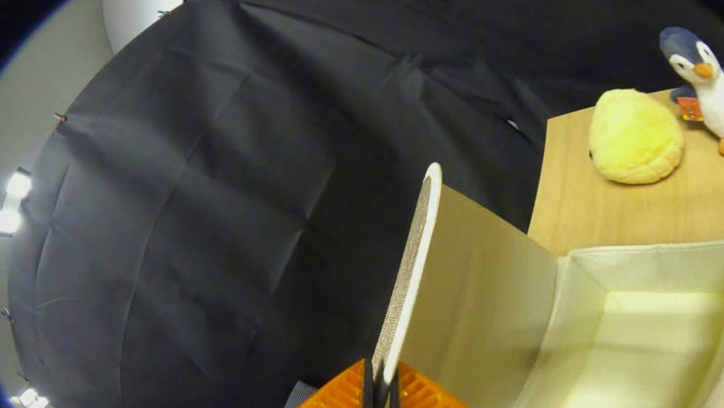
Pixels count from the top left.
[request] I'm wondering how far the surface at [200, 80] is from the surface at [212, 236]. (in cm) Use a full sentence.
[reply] The straight-line distance between the surface at [212, 236] and the surface at [200, 80] is 53.1cm.
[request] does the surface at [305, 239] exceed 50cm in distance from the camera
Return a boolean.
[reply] True
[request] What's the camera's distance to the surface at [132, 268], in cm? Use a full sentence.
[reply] The picture puts the surface at [132, 268] at a depth of 63.5cm.
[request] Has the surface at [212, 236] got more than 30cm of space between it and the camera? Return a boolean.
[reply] True
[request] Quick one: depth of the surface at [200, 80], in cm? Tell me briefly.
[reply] From the lens, the surface at [200, 80] is about 72.2cm away.
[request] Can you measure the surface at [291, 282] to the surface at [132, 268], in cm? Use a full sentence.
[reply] The real-world distance between the surface at [291, 282] and the surface at [132, 268] is approximately 48.1cm.
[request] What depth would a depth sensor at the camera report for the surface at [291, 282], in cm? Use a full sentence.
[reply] Judging by eye, the surface at [291, 282] is 76.6cm from the camera.
